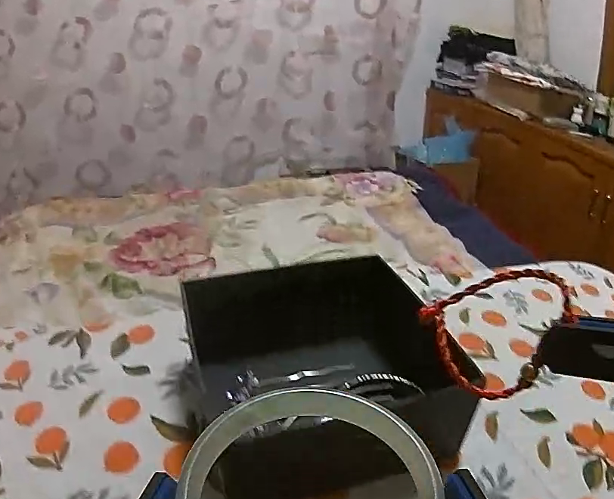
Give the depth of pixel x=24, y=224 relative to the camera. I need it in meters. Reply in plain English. Close to 1.116 m.
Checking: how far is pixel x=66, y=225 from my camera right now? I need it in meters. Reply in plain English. The camera is 1.162 m from pixel x=66, y=225.
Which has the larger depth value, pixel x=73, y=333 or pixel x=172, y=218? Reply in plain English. Looks like pixel x=172, y=218.
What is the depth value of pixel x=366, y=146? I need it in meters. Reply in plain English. Pixel x=366, y=146 sits about 2.251 m away.
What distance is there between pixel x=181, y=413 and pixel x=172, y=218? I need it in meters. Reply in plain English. approx 1.047 m
